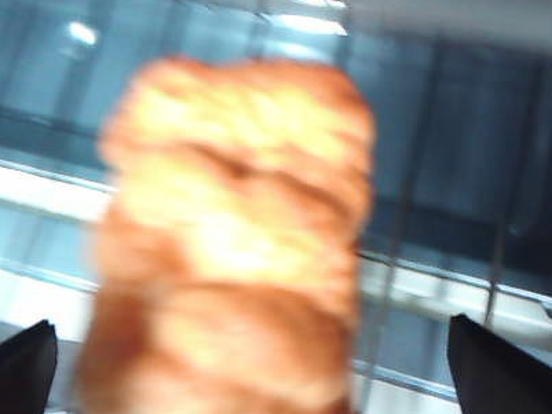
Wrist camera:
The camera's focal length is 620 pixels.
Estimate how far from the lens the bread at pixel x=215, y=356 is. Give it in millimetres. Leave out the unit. 108
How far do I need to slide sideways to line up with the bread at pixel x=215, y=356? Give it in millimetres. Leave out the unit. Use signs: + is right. -7
